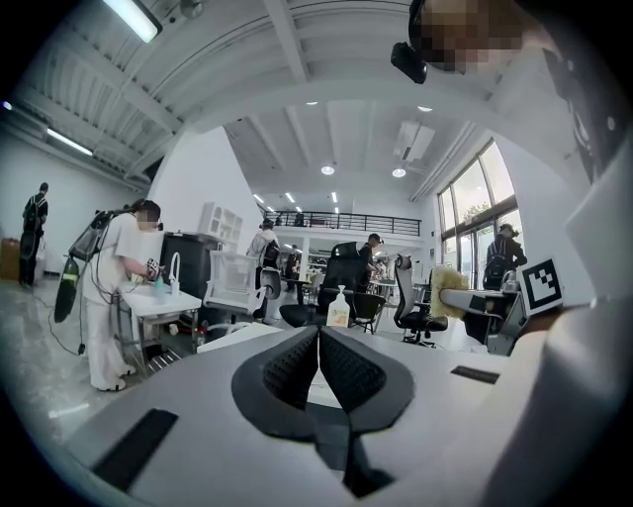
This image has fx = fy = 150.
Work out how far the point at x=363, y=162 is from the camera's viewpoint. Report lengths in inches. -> Roughly 213.4 in.
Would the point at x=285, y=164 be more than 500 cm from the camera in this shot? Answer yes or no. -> Yes.
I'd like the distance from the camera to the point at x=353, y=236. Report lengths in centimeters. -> Maybe 617.7 cm.
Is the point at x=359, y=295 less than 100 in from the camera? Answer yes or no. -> Yes.
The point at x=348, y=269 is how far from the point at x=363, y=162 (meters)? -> The distance is about 5.757 m.
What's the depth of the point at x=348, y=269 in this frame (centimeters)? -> Somewhere near 138.8 cm.
